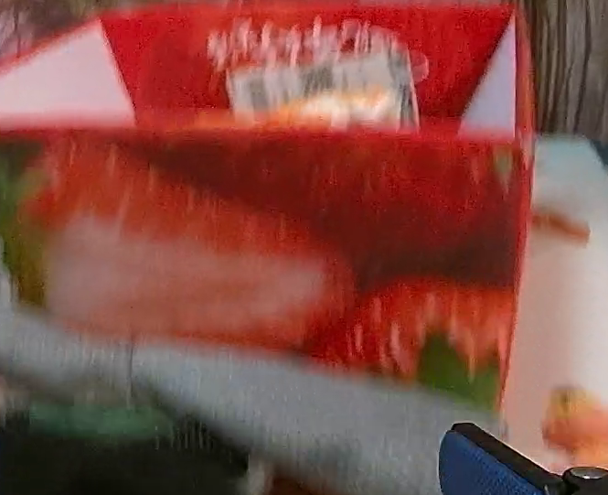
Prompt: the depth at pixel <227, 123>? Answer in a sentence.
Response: It's about 0.239 metres away.

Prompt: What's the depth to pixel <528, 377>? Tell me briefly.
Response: About 0.301 metres.

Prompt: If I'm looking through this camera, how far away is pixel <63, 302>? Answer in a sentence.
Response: It's 0.314 metres away.

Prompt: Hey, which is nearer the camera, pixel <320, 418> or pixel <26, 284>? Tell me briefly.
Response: Pixel <320, 418>, by the look of it.

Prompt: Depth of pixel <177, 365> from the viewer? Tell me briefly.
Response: About 0.248 metres.

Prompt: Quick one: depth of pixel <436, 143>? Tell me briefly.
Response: About 0.217 metres from the camera.

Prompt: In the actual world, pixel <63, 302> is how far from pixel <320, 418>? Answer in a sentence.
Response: I get 0.153 metres.

